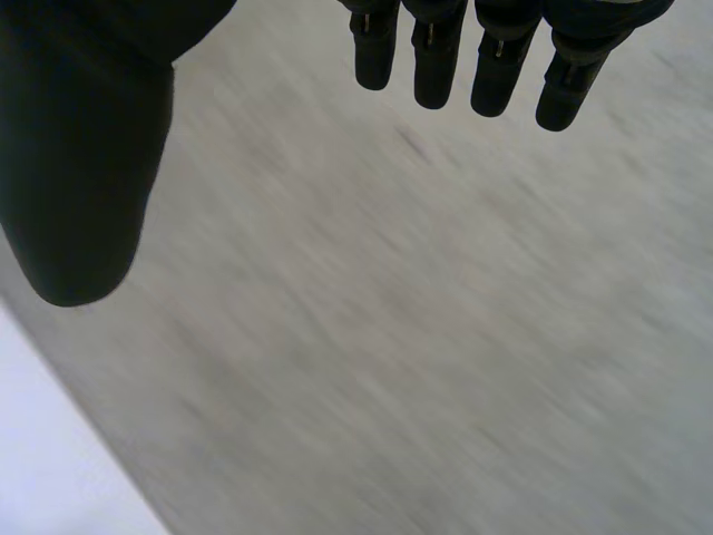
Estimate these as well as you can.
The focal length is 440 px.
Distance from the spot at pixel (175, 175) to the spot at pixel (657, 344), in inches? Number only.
27.8
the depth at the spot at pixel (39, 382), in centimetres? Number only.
51.5
